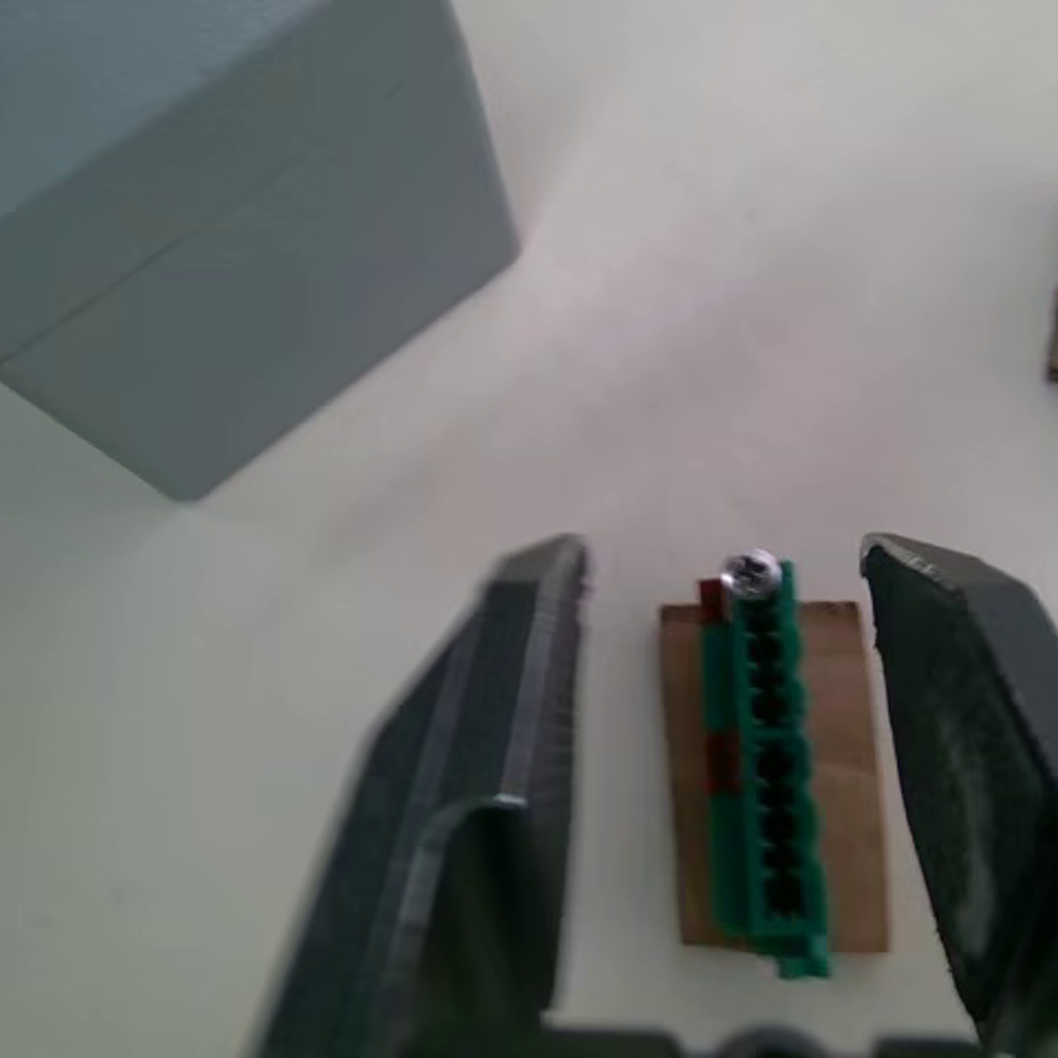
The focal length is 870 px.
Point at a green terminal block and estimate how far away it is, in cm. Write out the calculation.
Position in the image: (770, 880)
Edges: (741, 597), (775, 964)
Apparent size = √((775 - 741)² + (964 - 597)²) = 369 px
Physical size ≈ 4.7 cm
Distance from the camera = focal length × physical size / apparent size = 870 × 4.7 / 369 = 11.1 cm
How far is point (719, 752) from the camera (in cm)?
11.9
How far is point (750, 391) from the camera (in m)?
0.15
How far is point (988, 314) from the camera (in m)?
0.15
